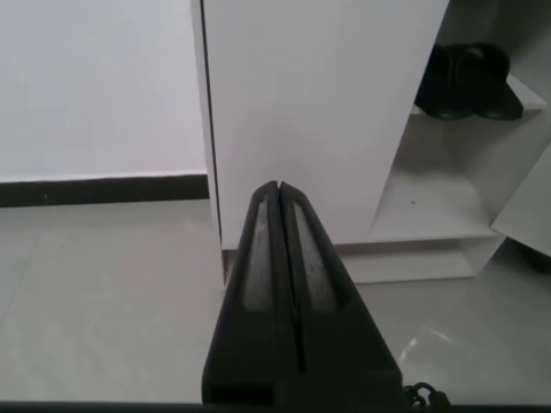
Question: Can you tell if point (x=507, y=252) is more than 1000 mm away from the camera? Answer yes or no.
Answer: no

Question: How much depth separates point (x=499, y=173) from point (x=67, y=240)? (Unit: millimetres)
Answer: 95

Question: Point (x=28, y=98) and point (x=390, y=119): which is further from the camera?
Answer: point (x=28, y=98)

